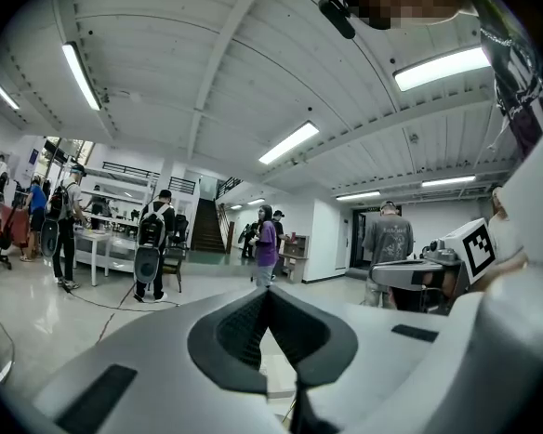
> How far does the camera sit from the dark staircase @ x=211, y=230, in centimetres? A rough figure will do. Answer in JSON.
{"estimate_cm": 514}
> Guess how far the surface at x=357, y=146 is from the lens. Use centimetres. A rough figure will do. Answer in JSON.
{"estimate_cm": 215}
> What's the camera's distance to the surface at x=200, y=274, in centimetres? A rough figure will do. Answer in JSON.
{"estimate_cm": 297}
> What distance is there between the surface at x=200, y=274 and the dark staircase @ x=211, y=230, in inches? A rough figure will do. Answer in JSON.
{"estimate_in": 96}
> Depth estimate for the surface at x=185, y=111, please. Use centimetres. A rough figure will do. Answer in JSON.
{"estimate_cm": 169}
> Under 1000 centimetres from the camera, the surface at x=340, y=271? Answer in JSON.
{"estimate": true}
